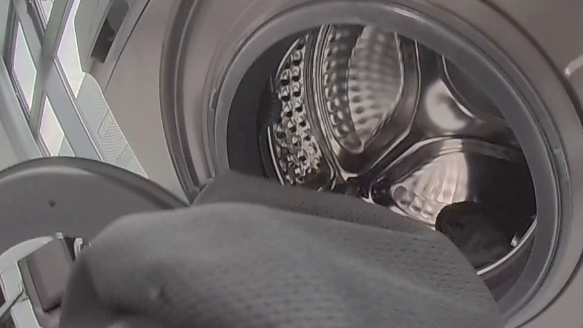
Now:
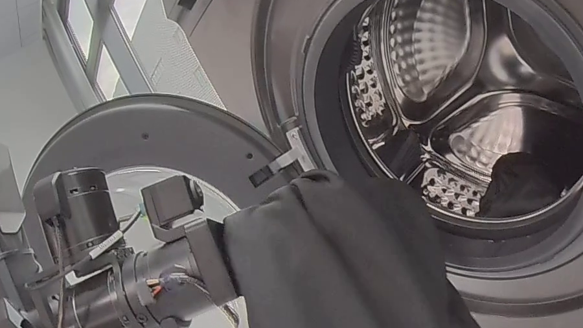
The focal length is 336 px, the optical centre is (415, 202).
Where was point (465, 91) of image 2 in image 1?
[403, 140]
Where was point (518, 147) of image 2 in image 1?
[463, 194]
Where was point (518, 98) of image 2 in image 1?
[459, 144]
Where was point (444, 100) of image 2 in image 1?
[382, 150]
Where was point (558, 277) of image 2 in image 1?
out of view
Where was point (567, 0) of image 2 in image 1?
[499, 33]
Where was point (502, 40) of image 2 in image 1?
[437, 83]
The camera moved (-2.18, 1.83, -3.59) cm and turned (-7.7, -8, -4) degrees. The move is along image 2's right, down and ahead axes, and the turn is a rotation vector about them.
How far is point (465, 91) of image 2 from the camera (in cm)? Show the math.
Match in image 1: (403, 140)
Lens distortion: small
With the camera's turn undone = (403, 140) rotated by (7.7, 8, 4) degrees = (457, 92)
Disparity in x = 457 - 465 = -8 px, too small to triangulate
Estimated depth ≈ 56.7 cm
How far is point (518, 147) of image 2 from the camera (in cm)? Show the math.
Match in image 1: (463, 194)
Lens distortion: small
With the camera's turn undone = (463, 194) rotated by (7.7, 8, 4) degrees = (515, 153)
Disparity in y = 153 - 147 = 6 px, too small to triangulate
Estimated depth ≈ 57.9 cm
